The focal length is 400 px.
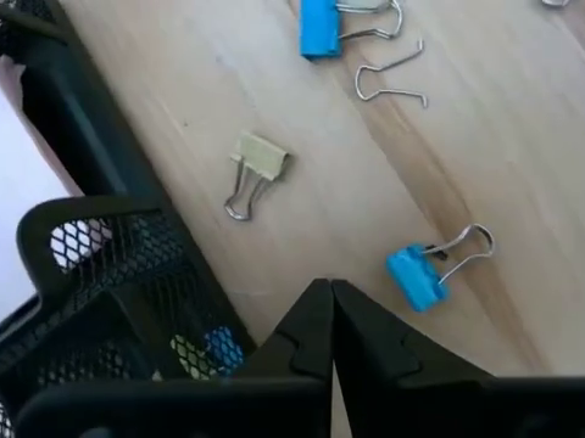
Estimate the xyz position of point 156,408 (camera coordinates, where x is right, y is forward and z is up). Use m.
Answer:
(-0.012, 0.035, -0.017)

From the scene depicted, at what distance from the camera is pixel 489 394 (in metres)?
0.035

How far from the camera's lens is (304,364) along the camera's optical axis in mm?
61

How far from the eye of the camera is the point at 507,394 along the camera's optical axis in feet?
0.113

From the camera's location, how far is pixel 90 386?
0.036 meters

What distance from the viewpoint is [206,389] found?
0.035 metres

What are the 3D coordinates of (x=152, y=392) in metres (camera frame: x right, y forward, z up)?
(-0.013, 0.035, -0.016)

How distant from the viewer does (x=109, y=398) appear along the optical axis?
3.5 cm

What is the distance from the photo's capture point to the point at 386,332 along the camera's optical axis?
0.073 m

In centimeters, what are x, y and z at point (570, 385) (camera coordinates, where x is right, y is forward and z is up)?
(2.5, 3.5, -1.5)

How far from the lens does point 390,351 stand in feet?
0.216

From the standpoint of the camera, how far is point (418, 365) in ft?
0.199
